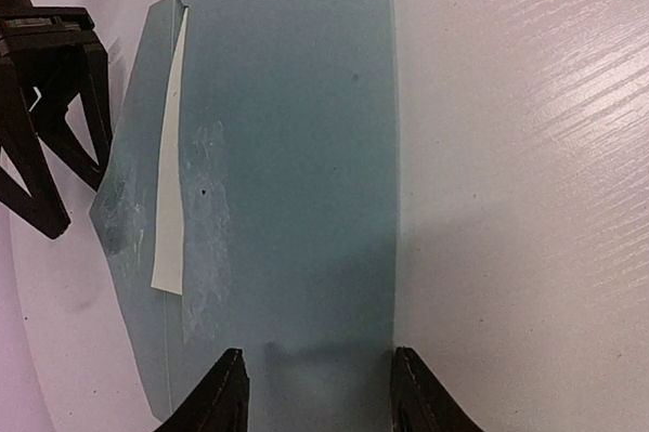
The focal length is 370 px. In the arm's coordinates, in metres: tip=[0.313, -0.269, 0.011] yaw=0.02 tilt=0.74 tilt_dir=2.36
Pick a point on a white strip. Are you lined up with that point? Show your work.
White strip: at (168, 261)
Going straight down, the gripper lands at: (342, 353)
Error right in the picture: about -0.087 m
Error up in the picture: about 0.019 m
Picture right, in the arm's axes = (cos(yaw), sin(yaw)) = (cos(0.02), sin(0.02)) = (1.000, 0.020)
Picture up, in the arm's axes = (-sin(yaw), cos(yaw)) = (-0.020, 1.000)
Move = error right * picture right + error up * picture up = -0.087 * (1.000, 0.020) + 0.019 * (-0.020, 1.000) = (-0.087, 0.017) m
New position = tip + move = (0.313, -0.269) + (-0.087, 0.017) = (0.226, -0.252) m
Distance to move = sqrt((-0.087)^2 + 0.017^2) = 0.089 m
Lined up (within 0.02 m)? 0.089 >= 0.02, so no
